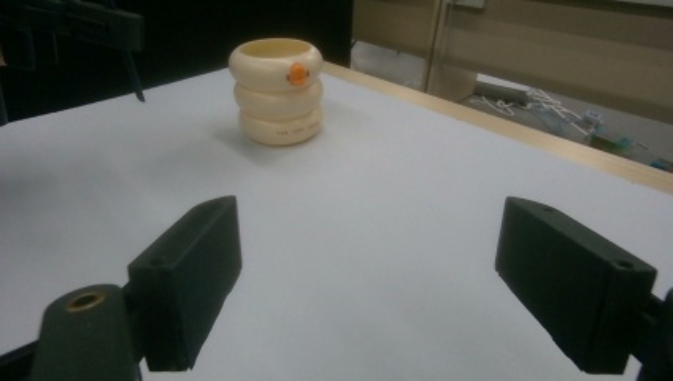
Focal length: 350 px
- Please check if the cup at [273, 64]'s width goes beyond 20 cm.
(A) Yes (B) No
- B
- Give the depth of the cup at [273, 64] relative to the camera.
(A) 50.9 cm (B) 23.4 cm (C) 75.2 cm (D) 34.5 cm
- D
